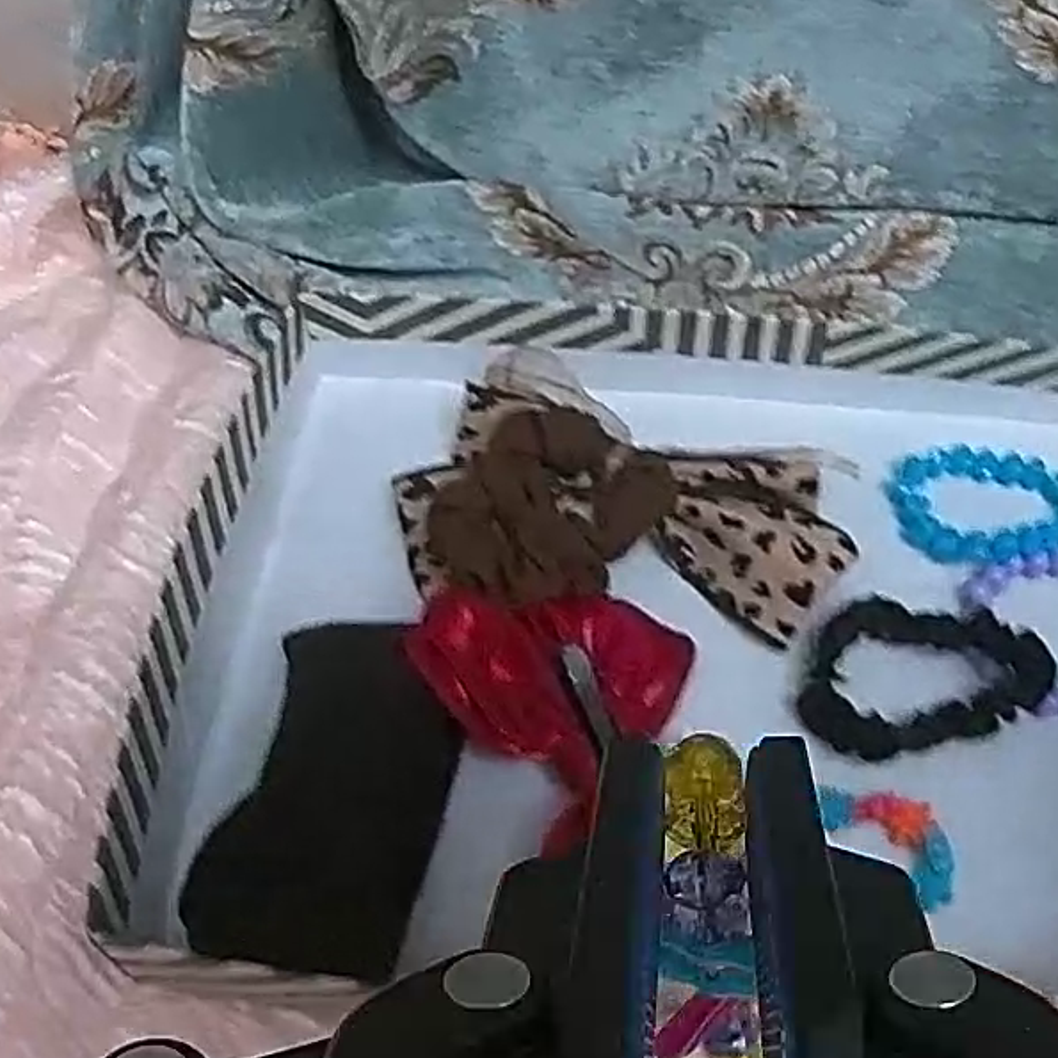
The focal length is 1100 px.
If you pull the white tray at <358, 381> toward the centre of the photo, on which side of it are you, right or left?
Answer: right
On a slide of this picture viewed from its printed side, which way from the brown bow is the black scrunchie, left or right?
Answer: right
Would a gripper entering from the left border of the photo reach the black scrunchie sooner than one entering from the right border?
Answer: no
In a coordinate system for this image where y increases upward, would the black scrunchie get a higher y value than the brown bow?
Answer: no
